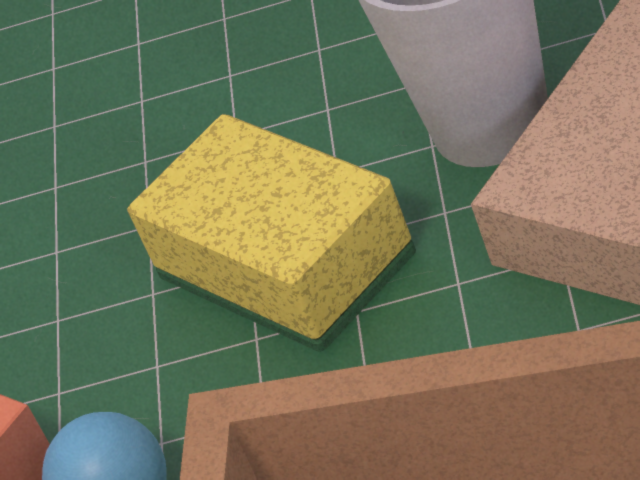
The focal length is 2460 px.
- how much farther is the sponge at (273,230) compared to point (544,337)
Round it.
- 0.26 m
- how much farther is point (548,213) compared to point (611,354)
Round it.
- 0.24 m
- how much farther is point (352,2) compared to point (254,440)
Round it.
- 0.38 m
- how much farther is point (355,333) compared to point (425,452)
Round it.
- 0.25 m
